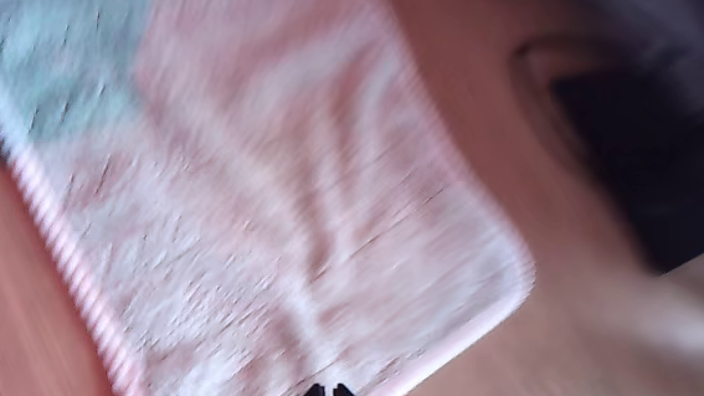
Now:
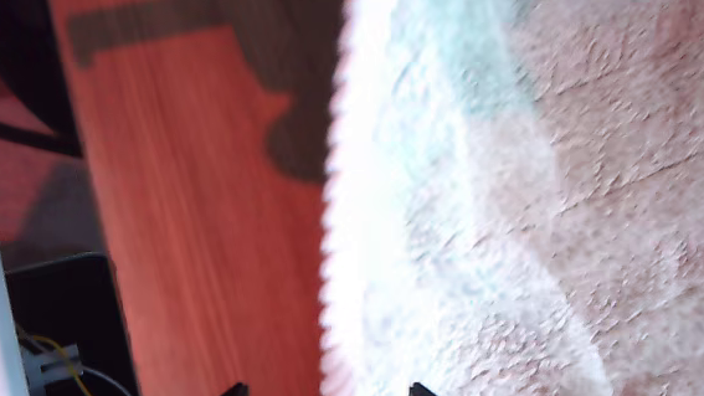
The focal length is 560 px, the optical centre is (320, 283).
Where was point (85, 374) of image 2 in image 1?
out of view
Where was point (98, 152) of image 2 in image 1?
out of view
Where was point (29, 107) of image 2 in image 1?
out of view
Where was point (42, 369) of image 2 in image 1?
out of view
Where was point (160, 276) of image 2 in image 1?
out of view
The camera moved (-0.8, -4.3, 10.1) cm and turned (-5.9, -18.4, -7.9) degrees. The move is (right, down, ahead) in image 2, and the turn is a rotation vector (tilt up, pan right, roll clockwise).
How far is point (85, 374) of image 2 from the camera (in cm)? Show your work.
Match in image 1: out of view, so can't triangulate
Depth by eye ~ 74.8 cm
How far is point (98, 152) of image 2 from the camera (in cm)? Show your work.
Match in image 1: out of view, so can't triangulate
Depth by eye ~ 17.9 cm
